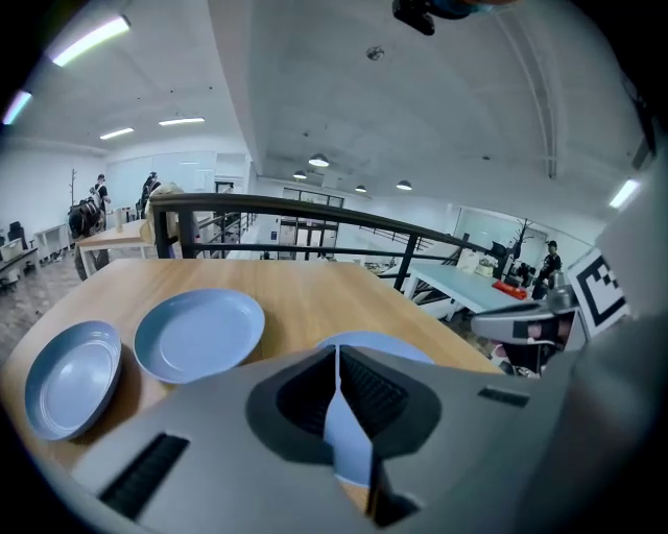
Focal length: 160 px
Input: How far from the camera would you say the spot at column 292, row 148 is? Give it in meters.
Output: 4.393 m
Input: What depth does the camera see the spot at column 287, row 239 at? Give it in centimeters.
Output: 678.8 cm
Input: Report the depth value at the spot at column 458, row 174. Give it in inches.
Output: 142.8 in
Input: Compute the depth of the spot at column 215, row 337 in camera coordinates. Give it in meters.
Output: 0.235 m
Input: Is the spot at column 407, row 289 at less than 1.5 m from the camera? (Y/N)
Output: Y
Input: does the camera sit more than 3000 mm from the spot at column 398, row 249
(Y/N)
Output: Y
